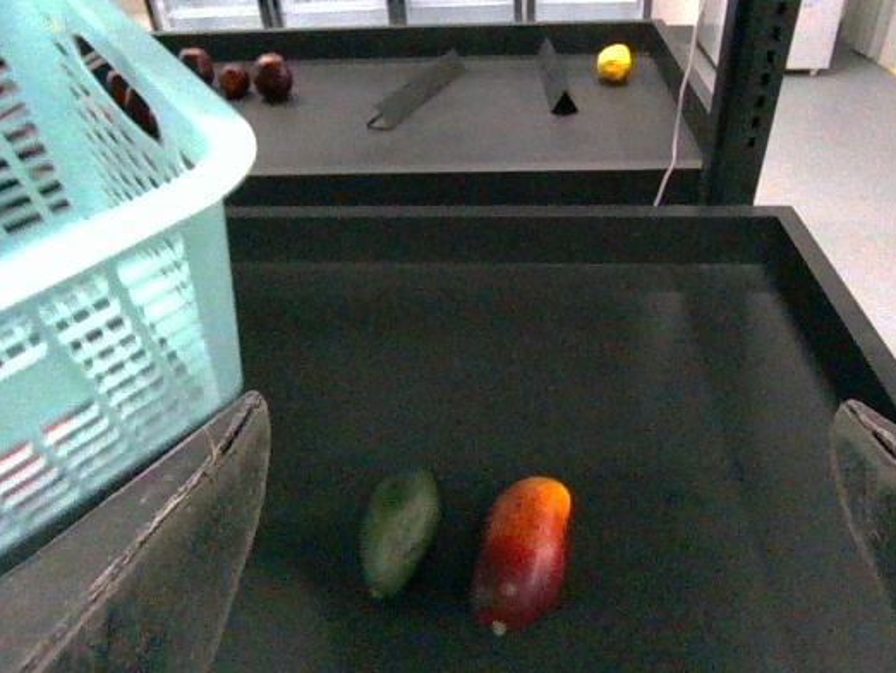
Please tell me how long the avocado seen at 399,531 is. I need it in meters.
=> 0.095
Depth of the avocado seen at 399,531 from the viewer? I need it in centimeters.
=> 49.2
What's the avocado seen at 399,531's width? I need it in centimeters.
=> 5.3
